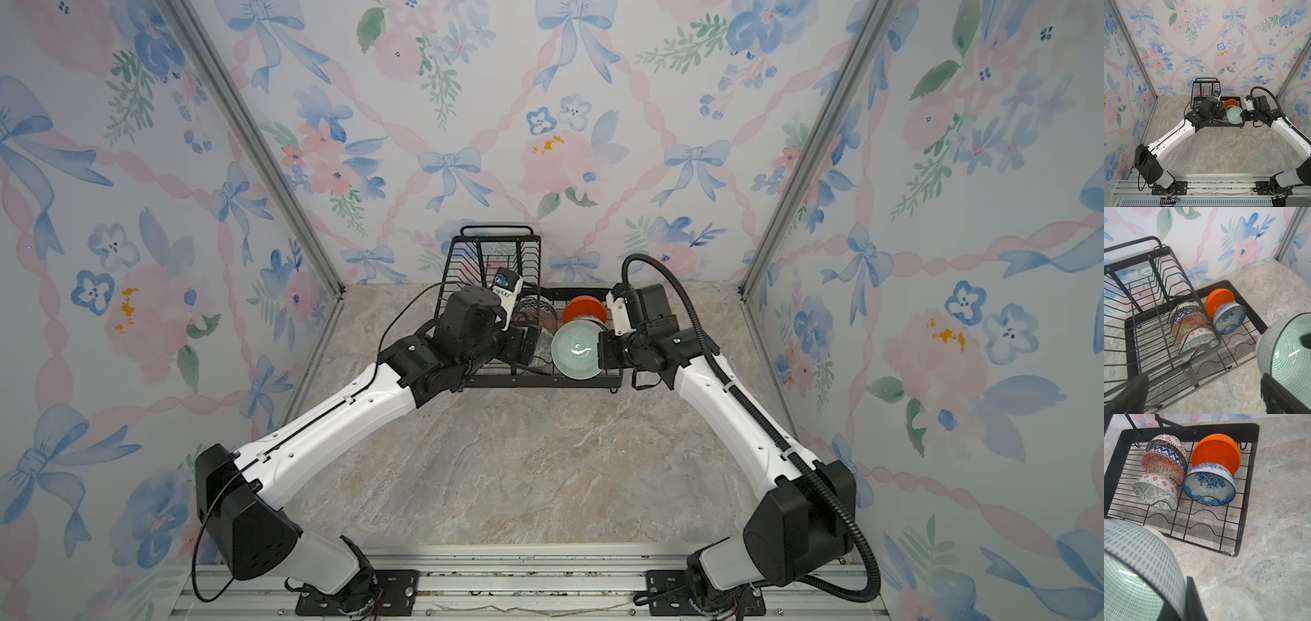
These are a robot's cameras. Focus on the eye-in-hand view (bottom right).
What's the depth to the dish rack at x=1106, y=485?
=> 31.6 centimetres or so.
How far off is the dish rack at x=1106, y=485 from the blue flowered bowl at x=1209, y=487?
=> My estimate is 32.6 centimetres.
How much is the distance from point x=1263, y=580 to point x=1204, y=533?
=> 16.0 centimetres or so.
